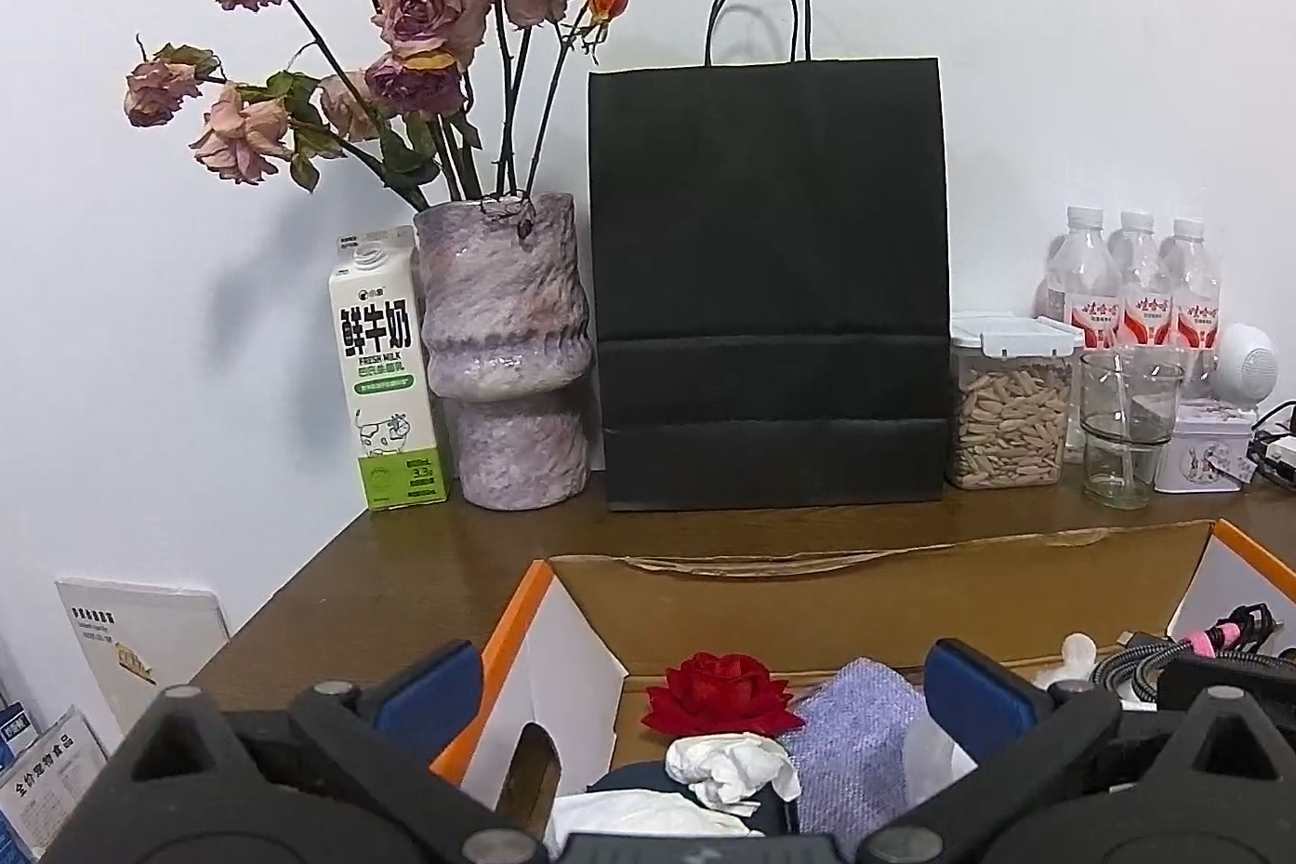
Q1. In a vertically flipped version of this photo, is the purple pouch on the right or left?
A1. Right.

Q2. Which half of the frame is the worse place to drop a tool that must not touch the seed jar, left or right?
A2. Right.

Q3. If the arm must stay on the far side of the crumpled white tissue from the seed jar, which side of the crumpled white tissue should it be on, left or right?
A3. Left.

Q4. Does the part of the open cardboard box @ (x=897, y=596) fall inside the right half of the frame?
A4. Yes.

